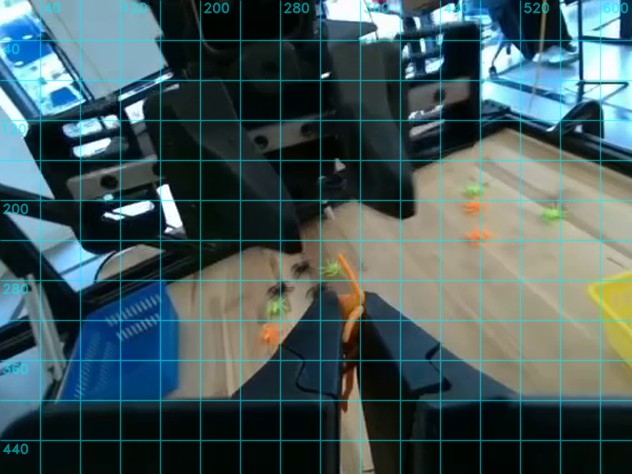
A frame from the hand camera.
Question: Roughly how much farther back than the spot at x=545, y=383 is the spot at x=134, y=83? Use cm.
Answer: 280 cm

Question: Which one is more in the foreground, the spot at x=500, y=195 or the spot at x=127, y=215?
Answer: The spot at x=127, y=215

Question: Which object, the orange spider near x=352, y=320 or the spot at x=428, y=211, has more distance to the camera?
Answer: The spot at x=428, y=211

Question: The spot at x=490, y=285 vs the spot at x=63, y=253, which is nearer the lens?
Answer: The spot at x=490, y=285

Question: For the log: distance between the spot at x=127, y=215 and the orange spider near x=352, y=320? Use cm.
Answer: 13 cm

